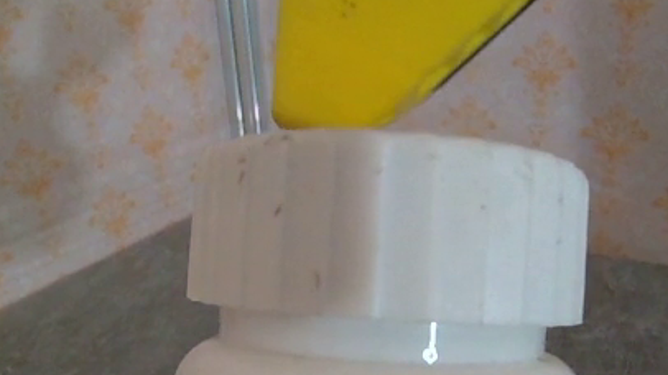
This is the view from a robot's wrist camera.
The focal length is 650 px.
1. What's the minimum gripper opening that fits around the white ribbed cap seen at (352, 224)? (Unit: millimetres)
About 14 millimetres across.
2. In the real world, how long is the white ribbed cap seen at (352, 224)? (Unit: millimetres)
close to 38 millimetres
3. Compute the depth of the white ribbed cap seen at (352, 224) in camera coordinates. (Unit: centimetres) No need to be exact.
Roughly 5 centimetres from the viewpoint.
